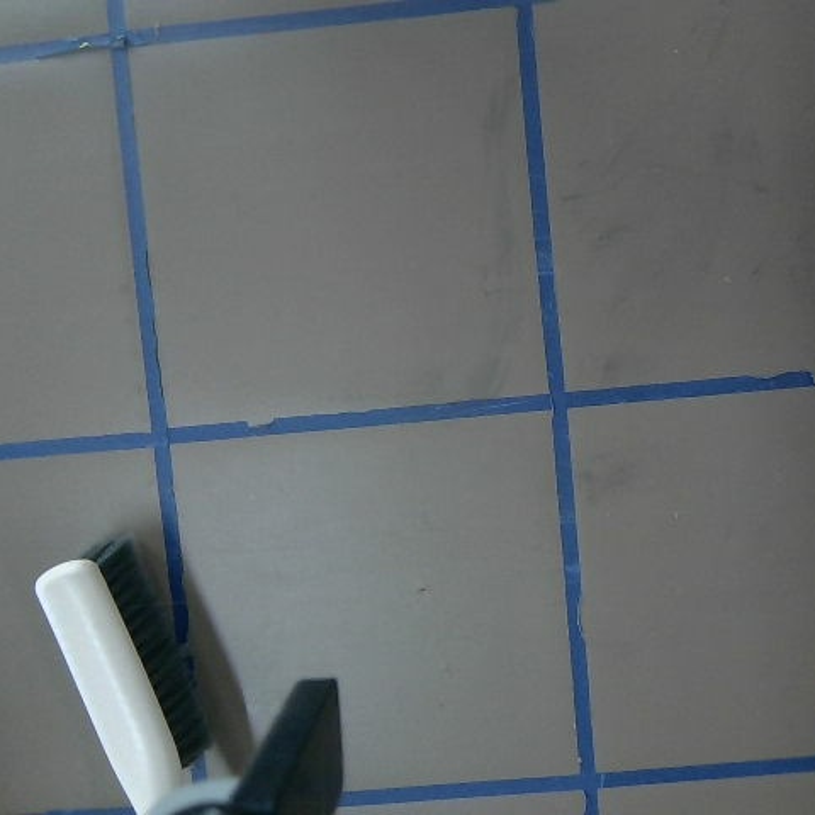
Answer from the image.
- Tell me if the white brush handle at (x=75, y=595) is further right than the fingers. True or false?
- False.
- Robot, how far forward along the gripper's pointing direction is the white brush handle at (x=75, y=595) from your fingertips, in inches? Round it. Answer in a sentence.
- Along the tool axis, the white brush handle at (x=75, y=595) sits beyond the tool tip by 10 in.
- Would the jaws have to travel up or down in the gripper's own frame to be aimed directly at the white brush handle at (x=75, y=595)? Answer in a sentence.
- To aim directly at the white brush handle at (x=75, y=595), the end effector must shift, in its own frame, down.
